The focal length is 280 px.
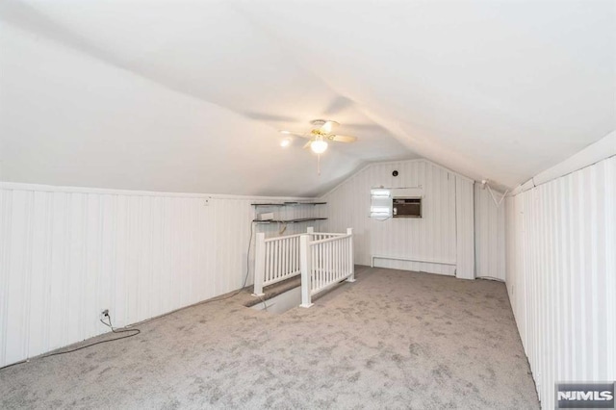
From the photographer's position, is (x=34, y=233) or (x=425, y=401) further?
(x=34, y=233)

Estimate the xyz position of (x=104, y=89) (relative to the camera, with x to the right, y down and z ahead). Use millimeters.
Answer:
(-1583, -902, 2164)

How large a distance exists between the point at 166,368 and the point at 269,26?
282 cm

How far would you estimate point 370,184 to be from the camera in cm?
660

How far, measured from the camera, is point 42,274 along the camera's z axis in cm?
268

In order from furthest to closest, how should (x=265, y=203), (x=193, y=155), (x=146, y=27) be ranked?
(x=265, y=203) → (x=193, y=155) → (x=146, y=27)

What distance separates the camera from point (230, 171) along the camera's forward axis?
410 centimetres

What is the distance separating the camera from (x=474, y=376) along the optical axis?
2.32 metres

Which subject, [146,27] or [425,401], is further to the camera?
[425,401]

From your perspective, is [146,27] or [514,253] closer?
[146,27]

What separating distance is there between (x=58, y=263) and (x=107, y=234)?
1.64 feet

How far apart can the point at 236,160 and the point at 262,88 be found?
1.50 m

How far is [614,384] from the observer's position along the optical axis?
956 mm

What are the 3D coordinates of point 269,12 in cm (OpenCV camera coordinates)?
(-20, -103, 149)

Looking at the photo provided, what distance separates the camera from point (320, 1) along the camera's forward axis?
3.54 feet

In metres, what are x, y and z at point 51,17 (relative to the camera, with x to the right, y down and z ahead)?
(-1.44, -1.05, 1.56)

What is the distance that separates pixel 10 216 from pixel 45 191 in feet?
1.11

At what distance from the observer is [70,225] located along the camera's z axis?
2871 millimetres

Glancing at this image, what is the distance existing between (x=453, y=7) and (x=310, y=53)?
126 centimetres

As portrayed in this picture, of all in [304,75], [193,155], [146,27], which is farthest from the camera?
[193,155]

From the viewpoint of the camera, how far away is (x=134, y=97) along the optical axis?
234 centimetres

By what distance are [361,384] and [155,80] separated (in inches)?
117

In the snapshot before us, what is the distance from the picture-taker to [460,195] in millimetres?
5578
